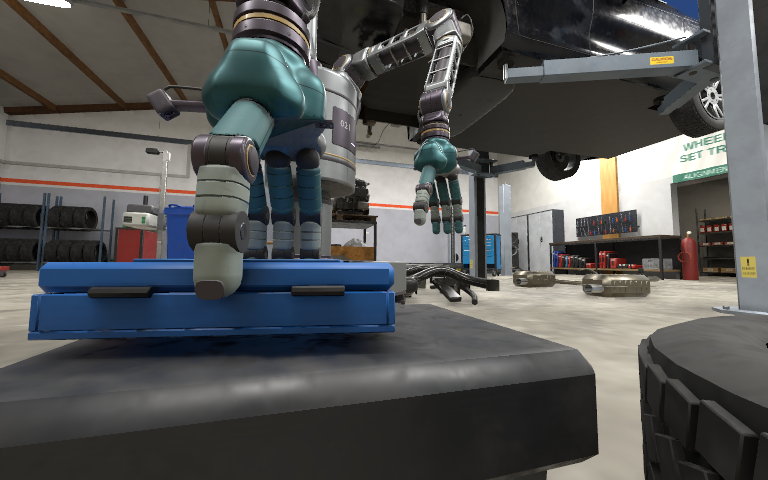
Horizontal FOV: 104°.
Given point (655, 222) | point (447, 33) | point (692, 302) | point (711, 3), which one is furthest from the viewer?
point (655, 222)

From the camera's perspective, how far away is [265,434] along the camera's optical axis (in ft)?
0.550

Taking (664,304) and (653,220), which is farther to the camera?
(653,220)

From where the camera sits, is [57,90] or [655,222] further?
[57,90]

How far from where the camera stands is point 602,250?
25.145 ft

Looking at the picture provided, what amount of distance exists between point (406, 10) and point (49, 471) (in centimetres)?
265.1

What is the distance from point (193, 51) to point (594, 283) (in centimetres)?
893.0

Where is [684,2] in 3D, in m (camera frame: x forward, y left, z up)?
(6.250, -6.236, 4.928)

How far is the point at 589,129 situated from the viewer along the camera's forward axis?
3252 millimetres

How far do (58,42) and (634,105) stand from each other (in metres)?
9.681

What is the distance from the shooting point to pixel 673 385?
0.689ft

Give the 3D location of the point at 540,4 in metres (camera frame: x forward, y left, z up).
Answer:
(2.102, -1.092, 1.644)

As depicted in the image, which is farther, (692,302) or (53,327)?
(692,302)

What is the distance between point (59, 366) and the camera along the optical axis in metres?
0.199

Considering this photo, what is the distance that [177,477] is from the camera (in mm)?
155

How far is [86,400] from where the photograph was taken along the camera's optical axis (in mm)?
156

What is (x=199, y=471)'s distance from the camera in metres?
0.158

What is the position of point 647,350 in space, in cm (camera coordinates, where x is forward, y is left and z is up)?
(29.8, -26.1, -10.9)

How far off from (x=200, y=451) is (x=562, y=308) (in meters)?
2.129

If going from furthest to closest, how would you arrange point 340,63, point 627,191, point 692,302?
1. point 627,191
2. point 692,302
3. point 340,63

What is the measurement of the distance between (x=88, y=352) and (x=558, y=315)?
1.839 meters

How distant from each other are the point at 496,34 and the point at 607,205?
24.112 ft

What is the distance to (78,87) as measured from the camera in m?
7.398
